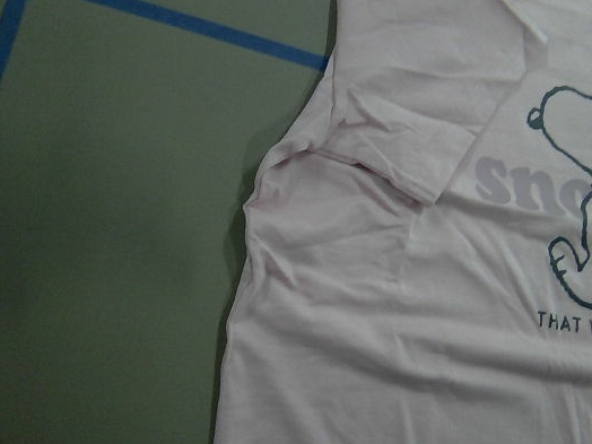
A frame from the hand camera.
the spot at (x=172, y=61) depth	29.9 cm.
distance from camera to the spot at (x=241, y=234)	29.4 cm.
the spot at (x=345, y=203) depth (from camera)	31.2 cm.
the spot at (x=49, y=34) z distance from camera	28.3 cm.
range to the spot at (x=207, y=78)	30.4 cm.
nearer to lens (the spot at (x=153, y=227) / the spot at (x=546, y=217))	The spot at (x=153, y=227).
